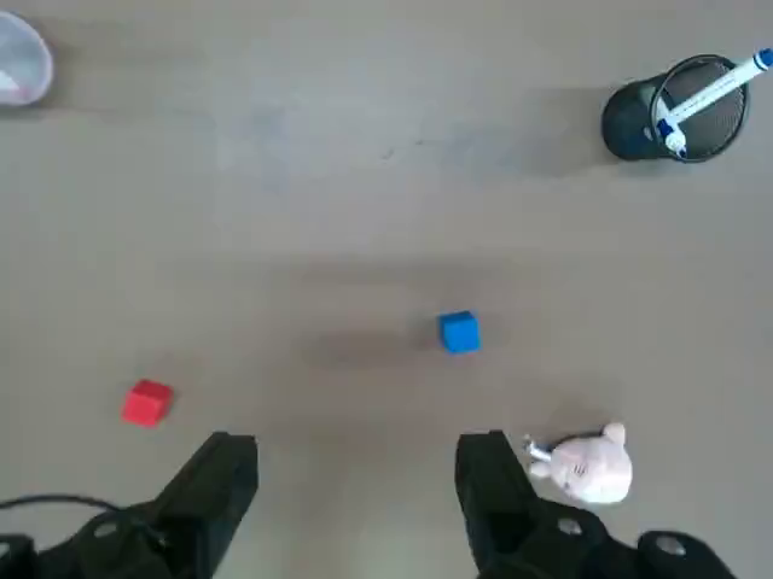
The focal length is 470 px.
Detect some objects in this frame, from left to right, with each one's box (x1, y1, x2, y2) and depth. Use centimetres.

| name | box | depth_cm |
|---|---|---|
| red cube | [122, 380, 173, 427] | 49.6 |
| blue cube | [438, 311, 480, 355] | 50.6 |
| pink plush toy | [524, 423, 633, 504] | 53.4 |
| black mesh pen holder | [601, 54, 749, 163] | 45.4 |
| white marker | [640, 86, 687, 158] | 40.9 |
| white marker | [657, 48, 773, 156] | 38.3 |

